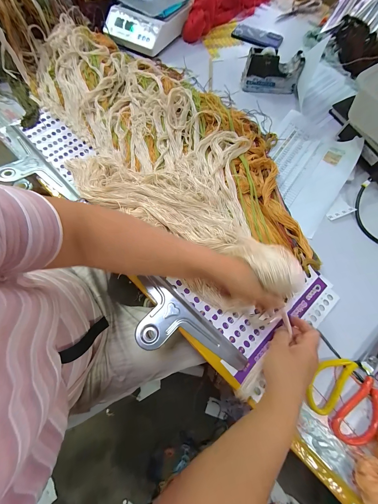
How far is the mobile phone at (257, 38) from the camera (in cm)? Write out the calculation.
Edge pixels: (233, 30), (281, 43)
Real size across the line of sight ~ 16.9 cm
Size in the image = sqrt((281 - 233)**2 + (43 - 30)**2) = 50 px
Focal length ~ 200 px
Depth = focal length * real size / size in the image = 200 * 16.9 / 50 = 67.6 cm
